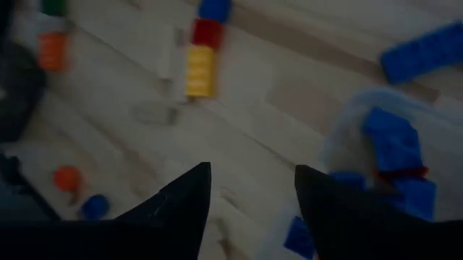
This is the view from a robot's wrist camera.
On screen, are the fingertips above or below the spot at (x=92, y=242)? Above
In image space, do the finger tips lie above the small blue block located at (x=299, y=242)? Yes
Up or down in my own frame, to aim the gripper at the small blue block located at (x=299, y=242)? Down
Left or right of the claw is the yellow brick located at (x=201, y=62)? Left
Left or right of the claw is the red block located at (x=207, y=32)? Left
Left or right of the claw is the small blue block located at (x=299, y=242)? Right
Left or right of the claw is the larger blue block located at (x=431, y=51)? Right
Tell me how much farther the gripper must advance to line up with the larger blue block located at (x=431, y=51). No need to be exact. 13 cm
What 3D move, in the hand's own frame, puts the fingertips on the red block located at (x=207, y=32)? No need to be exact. 4 cm left, 7 cm up and 23 cm forward
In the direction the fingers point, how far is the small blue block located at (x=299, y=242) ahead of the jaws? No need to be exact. 10 cm
